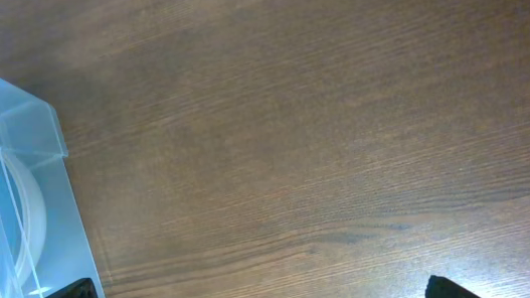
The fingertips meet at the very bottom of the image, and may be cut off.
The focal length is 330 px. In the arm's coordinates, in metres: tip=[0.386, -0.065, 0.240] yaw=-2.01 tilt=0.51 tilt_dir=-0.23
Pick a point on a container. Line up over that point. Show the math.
Container: at (1, 123)
Spot straight below the gripper: (283, 227)
Error right in the picture ≈ -0.250 m
Error up in the picture ≈ 0.096 m
Picture right, in the arm's axes = (cos(yaw), sin(yaw)) = (cos(-2.01), sin(-2.01)) = (-0.425, -0.905)
Picture up, in the arm's axes = (-sin(yaw), cos(yaw)) = (0.905, -0.425)
Move = error right * picture right + error up * picture up = -0.250 * (-0.425, -0.905) + 0.096 * (0.905, -0.425) = (0.193, 0.185) m
Target = tip + move = (0.386, -0.065) + (0.193, 0.185) = (0.579, 0.120) m
Distance to move = sqrt(0.193^2 + 0.185^2) = 0.267 m
Lined up already (within 0.02 m)? 0.267 >= 0.02, so no
